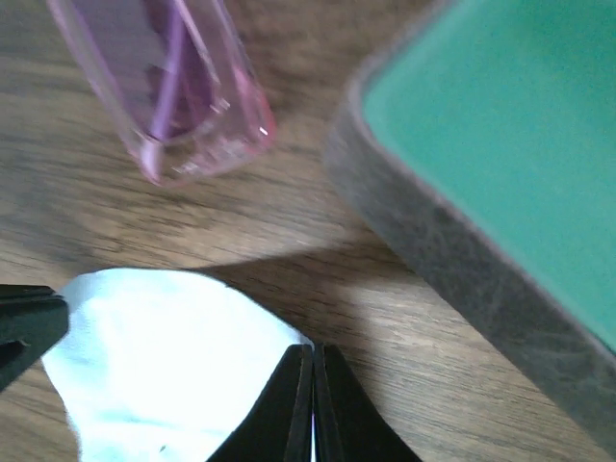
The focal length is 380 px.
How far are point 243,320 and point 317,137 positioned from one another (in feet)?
0.21

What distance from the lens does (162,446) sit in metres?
0.15

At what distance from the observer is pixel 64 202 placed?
13.4cm

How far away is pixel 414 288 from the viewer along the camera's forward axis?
11.0cm

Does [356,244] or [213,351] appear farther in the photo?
[213,351]

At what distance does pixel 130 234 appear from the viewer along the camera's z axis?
131 mm

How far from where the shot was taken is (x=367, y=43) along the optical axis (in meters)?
0.09

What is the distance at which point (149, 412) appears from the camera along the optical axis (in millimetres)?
146

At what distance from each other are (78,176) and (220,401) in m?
0.09

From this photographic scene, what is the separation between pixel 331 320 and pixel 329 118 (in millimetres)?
62

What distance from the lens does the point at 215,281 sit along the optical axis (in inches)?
4.94

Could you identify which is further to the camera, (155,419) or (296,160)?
(155,419)

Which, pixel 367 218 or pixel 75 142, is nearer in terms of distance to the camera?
pixel 367 218

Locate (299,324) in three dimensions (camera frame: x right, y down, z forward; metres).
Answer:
(-0.002, 0.031, 0.124)

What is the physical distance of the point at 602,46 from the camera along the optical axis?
7.1 cm

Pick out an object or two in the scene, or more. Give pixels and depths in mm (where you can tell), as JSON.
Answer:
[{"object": "green-lined grey case", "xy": [433, 231], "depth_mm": 49}, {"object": "green case", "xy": [500, 144]}, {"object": "cloth", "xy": [164, 356], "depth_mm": 137}]

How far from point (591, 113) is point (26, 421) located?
0.836ft

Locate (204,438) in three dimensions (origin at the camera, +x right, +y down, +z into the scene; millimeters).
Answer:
(-39, 80, 143)
